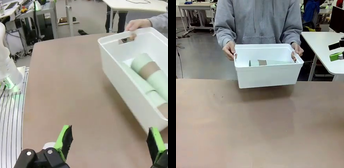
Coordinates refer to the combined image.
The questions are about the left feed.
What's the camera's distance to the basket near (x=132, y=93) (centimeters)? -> 38.2
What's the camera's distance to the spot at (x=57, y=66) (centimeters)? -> 77.4
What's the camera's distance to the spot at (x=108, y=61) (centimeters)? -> 46.4
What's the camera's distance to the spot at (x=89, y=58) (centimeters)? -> 80.6
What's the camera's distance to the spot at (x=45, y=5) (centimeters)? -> 211.5
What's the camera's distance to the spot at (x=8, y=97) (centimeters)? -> 82.7
